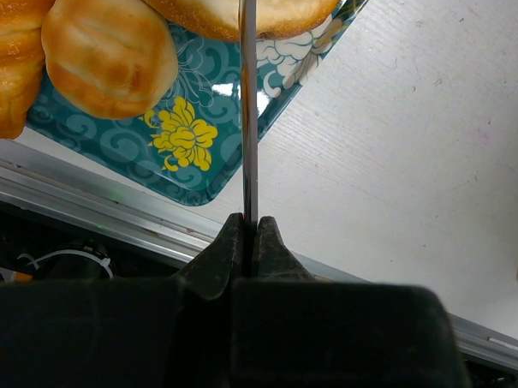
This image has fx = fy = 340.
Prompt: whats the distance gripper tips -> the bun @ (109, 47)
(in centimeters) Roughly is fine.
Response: 13cm.

